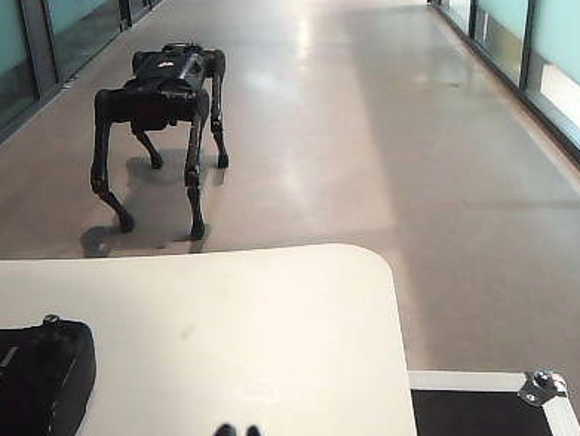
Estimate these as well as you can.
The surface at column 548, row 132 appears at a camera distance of 2.73 metres.
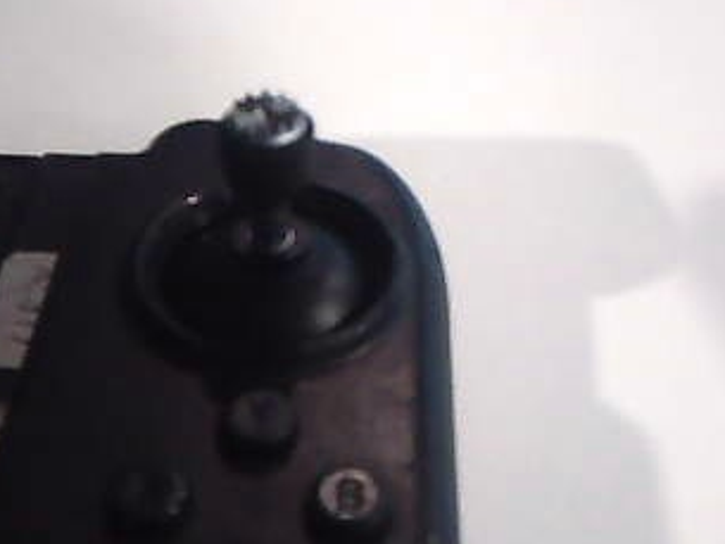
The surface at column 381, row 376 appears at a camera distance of 0.11 metres.
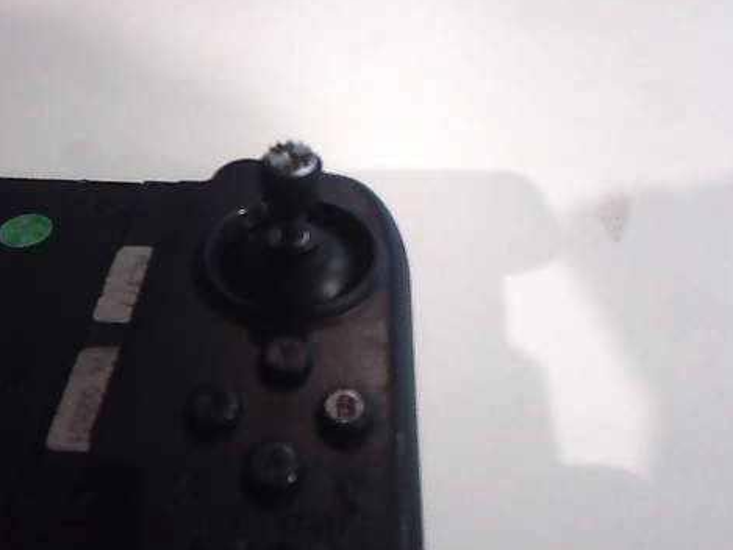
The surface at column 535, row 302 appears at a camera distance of 0.17 metres.
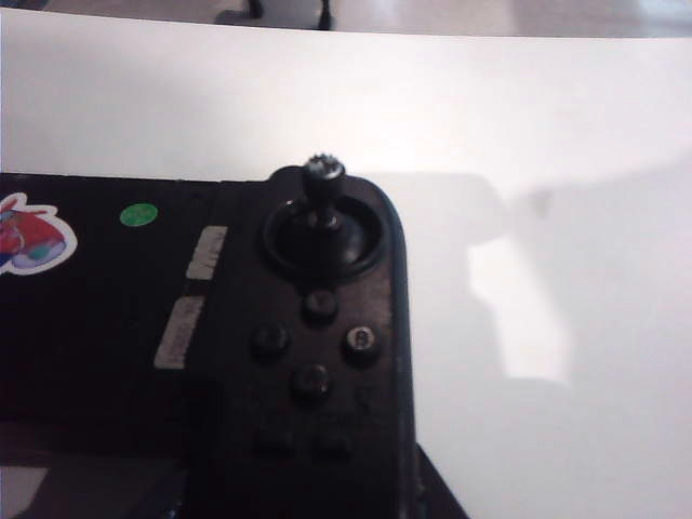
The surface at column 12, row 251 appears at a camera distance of 0.13 metres.
